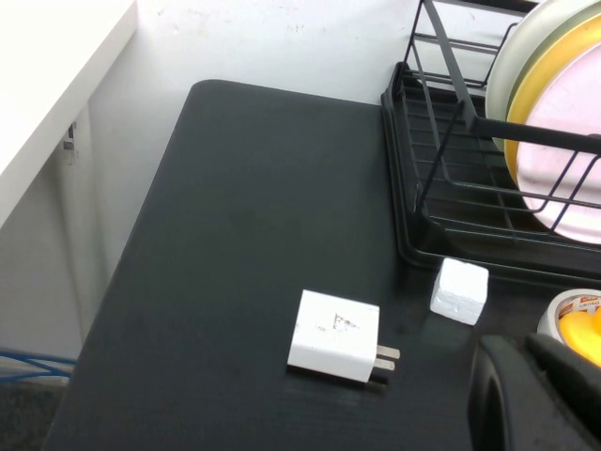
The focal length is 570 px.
[request] A vertical partition drawn in the image halfway between the white cube @ (460, 293) and the white charger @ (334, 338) splits the picture in two. Which part holds the white cube @ (460, 293): left or right? Format: JSON
[reply] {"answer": "right"}
[request] If the wrist camera were rolled a full turn about its viewing axis before the shot, which side of the white charger would the tape roll appear on, right or left? Format: JSON
[reply] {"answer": "right"}
[request] Consider two statements: the tape roll is to the right of the white cube @ (460, 293), and the tape roll is to the left of the white cube @ (460, 293). Which statement holds, the first claim or the second claim? Format: JSON
[reply] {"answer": "the first claim"}
